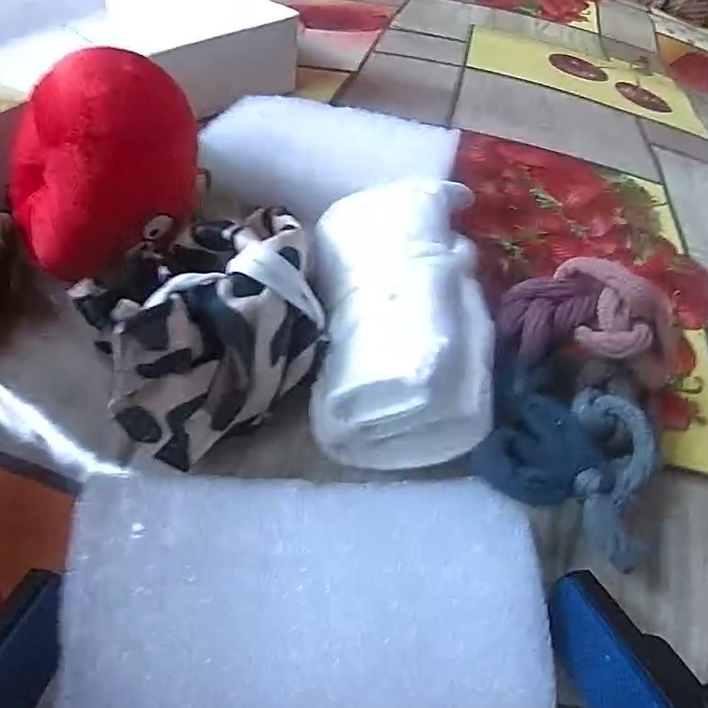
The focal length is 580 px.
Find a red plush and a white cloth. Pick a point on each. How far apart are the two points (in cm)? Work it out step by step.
Red plush: at (107, 137), depth ≈ 12.2 cm
White cloth: at (401, 394), depth ≈ 10.9 cm
Difference in the image plane ≈ 9.2 cm
Depth difference = 12.2 - 10.9 = 1.3 cm
Straight-line distance = √(difference in the image plane² + depth difference²) = √(9.2² + 1.3²) = 9.3 cm
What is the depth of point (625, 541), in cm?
10.2
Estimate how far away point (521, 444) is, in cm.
11.0
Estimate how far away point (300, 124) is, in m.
0.186
